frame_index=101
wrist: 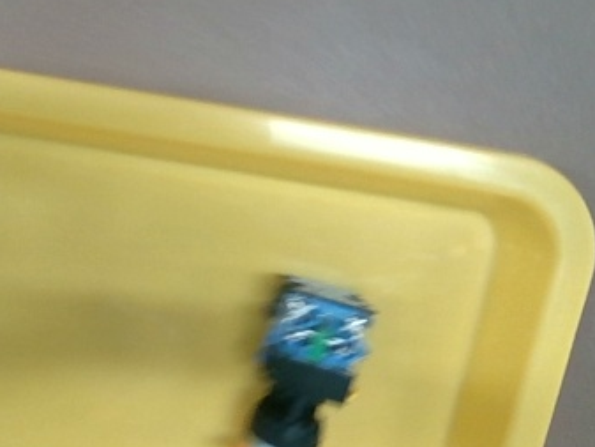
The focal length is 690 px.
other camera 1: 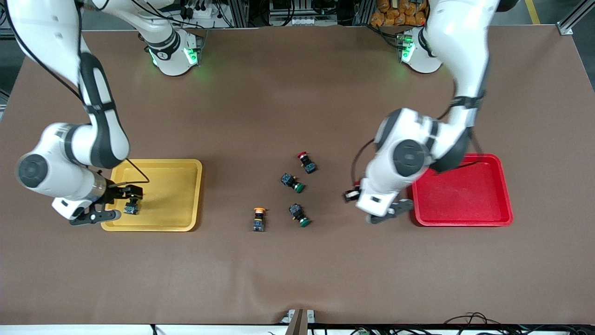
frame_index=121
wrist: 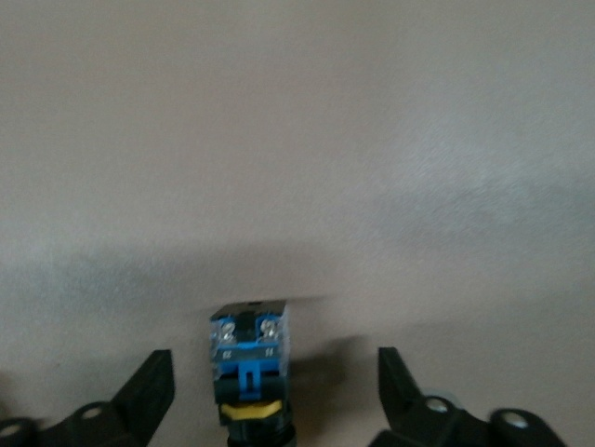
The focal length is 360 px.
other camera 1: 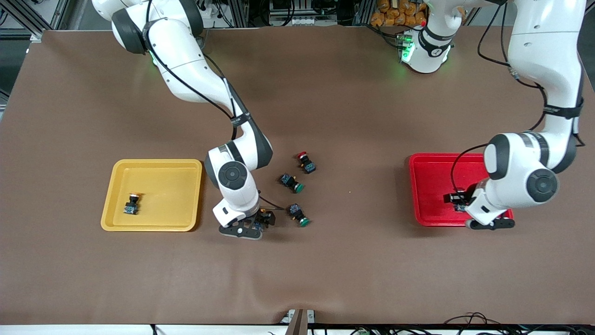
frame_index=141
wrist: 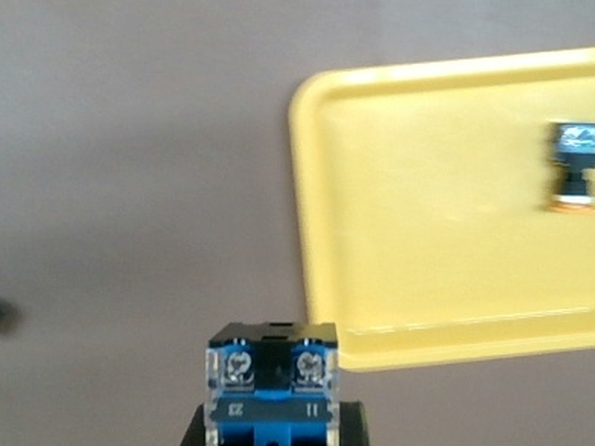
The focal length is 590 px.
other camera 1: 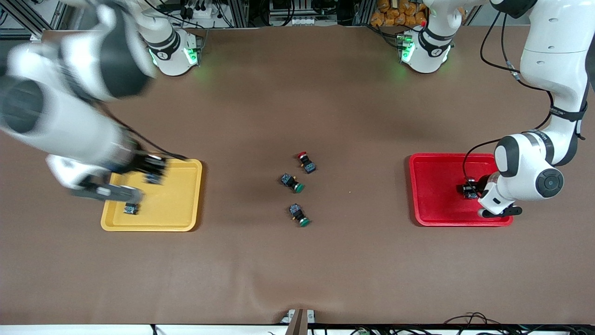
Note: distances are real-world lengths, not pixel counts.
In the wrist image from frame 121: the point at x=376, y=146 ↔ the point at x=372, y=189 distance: 2 centimeters
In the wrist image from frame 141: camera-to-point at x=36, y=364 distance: 57 centimeters
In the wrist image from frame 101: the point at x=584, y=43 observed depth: 27 centimeters
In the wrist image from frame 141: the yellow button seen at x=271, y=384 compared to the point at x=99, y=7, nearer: the yellow button seen at x=271, y=384
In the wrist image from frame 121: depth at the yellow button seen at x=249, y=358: 14 centimeters
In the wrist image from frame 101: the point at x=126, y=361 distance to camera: 27 centimeters
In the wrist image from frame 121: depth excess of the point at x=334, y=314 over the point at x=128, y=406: 6 centimeters
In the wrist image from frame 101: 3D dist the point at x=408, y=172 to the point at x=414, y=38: 5 centimeters
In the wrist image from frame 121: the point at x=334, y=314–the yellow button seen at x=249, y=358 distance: 5 centimeters
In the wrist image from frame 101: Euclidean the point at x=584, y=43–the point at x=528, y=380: 13 centimeters
